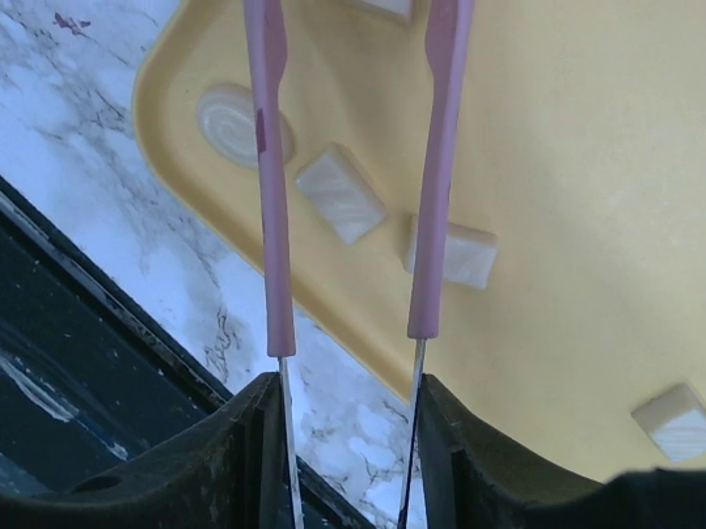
To remove the part of the yellow tray at (620, 160) from the shot by discarding one half, left or right, which half goes?
Right.
For someone behind the camera facing the same way, is the yellow tray at (620, 160) on their right-hand side?
Yes.
Swiping the block at (675, 418) away from the gripper: left or right, from the camera's view?
Right.
Imagine wiping the image blank with a sideways stroke beginning at the left border. Does the block at (675, 418) vanish ahead of the centre point?
No.
